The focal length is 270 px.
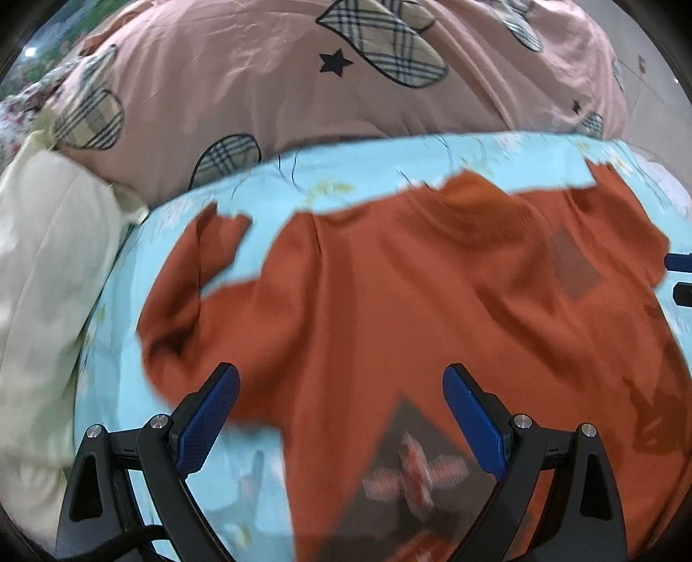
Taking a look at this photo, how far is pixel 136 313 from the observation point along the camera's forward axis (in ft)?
0.884

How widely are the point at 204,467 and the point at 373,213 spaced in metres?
0.308

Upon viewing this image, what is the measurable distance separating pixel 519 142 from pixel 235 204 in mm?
493

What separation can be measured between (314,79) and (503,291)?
1.153ft

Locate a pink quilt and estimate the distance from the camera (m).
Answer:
[260, 87], 0.277 m

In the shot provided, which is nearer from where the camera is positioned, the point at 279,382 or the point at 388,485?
the point at 388,485

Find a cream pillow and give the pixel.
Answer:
(56, 268)

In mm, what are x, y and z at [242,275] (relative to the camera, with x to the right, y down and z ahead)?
(-107, -17, 278)

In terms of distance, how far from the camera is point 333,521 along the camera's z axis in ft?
0.438

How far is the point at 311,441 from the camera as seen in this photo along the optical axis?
16.5cm

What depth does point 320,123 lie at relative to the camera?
0.345 m

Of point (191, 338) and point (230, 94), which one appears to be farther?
point (230, 94)

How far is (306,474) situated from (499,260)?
24.2 centimetres

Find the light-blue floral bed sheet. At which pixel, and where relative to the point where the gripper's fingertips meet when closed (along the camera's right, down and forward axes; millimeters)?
(355, 173), offset (20, -195, 209)

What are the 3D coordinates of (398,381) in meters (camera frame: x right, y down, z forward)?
(0.045, 0.071, 0.198)

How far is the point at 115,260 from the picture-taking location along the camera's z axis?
330 millimetres

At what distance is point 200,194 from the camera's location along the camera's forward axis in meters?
0.360

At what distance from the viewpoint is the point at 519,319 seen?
0.186 meters

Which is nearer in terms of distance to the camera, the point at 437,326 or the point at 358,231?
the point at 437,326

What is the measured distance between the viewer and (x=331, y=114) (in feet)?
1.099
